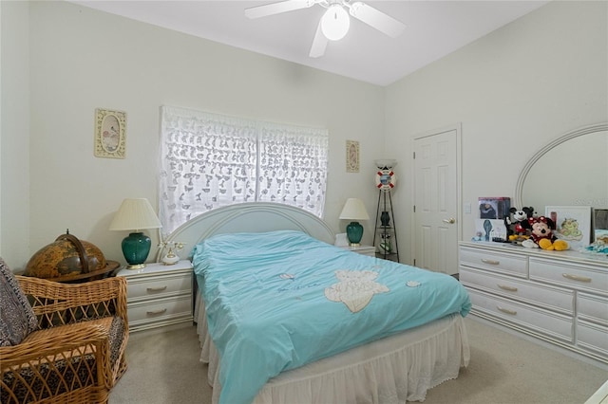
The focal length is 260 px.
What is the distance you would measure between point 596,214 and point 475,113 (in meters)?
1.51

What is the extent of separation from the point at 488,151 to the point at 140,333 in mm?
4001

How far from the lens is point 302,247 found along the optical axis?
113 inches

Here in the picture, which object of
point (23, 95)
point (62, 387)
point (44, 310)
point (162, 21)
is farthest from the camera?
point (162, 21)

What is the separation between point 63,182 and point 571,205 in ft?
15.3

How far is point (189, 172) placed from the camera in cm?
291

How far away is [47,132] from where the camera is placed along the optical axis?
2.37 m

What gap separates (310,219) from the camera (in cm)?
356

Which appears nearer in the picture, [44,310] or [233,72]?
[44,310]

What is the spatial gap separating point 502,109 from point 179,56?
3.57m

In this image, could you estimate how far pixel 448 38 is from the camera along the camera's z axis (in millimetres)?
3016

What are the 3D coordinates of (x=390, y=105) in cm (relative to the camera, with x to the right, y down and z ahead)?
(139, -154, 422)

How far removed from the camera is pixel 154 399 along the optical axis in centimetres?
158

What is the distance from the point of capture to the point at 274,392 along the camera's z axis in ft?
3.83

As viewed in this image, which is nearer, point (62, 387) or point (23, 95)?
point (62, 387)

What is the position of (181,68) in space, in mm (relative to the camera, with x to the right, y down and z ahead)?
(-1352, -1479, 2918)

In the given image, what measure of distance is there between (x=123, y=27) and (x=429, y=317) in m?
3.74

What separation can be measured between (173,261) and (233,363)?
1824mm

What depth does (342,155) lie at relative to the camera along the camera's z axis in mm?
3943

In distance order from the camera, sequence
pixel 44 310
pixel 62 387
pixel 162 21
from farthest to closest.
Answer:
1. pixel 162 21
2. pixel 44 310
3. pixel 62 387

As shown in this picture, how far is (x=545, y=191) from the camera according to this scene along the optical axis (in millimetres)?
2561

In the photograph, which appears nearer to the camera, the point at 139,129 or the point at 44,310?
the point at 44,310

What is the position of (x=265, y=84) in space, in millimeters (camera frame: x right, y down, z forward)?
(-493, -1503, 3375)
